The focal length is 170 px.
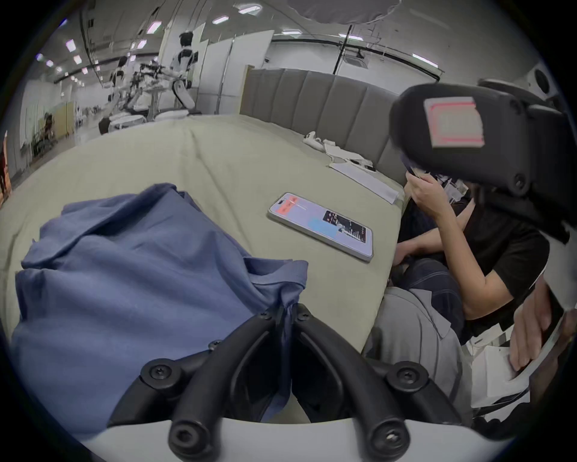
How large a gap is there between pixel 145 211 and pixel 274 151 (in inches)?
14.57

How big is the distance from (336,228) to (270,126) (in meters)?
0.74

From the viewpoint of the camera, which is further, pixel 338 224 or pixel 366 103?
pixel 366 103

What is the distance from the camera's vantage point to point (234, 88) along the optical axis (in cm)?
215.3

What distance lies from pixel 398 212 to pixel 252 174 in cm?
34.3

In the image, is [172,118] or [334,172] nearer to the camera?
[334,172]

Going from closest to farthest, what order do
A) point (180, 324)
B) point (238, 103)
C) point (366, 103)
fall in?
point (180, 324) → point (366, 103) → point (238, 103)

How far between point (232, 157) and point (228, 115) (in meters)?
0.84

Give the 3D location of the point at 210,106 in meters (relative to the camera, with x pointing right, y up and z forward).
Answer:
(-1.598, 2.564, 2.655)

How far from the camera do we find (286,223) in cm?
21.6

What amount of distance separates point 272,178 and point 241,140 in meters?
0.26

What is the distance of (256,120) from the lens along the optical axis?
0.85 metres

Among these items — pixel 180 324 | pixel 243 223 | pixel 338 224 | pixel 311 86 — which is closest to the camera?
pixel 180 324

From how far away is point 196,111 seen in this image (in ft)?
5.88

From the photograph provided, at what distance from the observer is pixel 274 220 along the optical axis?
0.22 metres

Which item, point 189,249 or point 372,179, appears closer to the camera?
point 189,249

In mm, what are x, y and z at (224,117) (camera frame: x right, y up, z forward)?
(-385, 682, 822)

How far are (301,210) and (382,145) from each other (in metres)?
0.60

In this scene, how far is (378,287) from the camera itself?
0.580 feet

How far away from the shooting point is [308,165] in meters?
0.41

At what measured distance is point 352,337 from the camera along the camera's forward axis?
127mm

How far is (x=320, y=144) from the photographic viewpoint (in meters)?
0.60

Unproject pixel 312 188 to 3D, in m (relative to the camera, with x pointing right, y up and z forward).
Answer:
(0.046, 0.083, 0.317)
